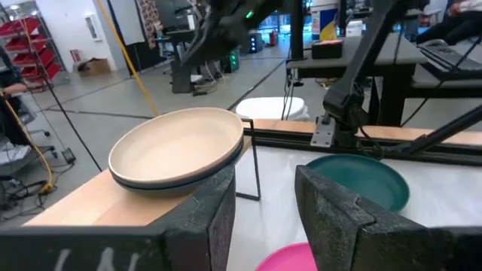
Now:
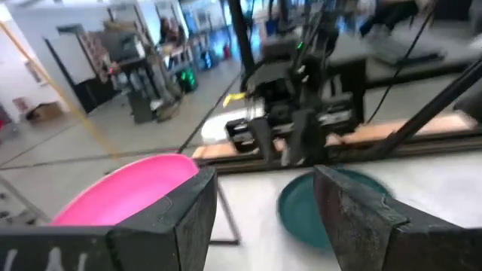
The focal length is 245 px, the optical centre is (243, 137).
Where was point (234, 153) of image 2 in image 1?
[269, 127]
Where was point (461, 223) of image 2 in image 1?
[465, 222]
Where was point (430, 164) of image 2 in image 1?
[451, 171]
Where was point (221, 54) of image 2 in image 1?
[266, 40]
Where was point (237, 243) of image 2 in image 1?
[258, 200]
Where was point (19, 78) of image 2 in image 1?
[78, 31]
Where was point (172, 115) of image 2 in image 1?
[208, 91]
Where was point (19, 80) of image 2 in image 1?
[78, 33]
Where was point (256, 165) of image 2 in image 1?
[287, 141]
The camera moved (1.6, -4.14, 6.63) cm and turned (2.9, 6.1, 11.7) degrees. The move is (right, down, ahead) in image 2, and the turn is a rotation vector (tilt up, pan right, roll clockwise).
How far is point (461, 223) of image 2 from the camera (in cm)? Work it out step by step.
Match in image 1: (465, 222)
Lens distortion: small
With the camera's turn undone = (465, 222) rotated by (-2.9, -6.1, -11.7) degrees = (437, 187)
Disparity in y = 187 - 223 = -36 px
Pixels from centre = 187 - 137 = 50 px
Depth = (focal length × move down - pixels from centre × move ahead) / disparity = (245 × (-4.14) - 50 × 6.63) / (-36) = (-1014.3 - 331.5) / (-36) = -1345.8 / (-36) = 37.4 cm
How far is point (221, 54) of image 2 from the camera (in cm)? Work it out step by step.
Match in image 1: (266, 40)
Lens distortion: small
With the camera's turn undone = (266, 40) rotated by (-2.9, -6.1, -11.7) degrees = (221, 54)
Disparity in x = 221 - 221 = 0 px, too small to triangulate
Depth by eye ≈ 533.2 cm
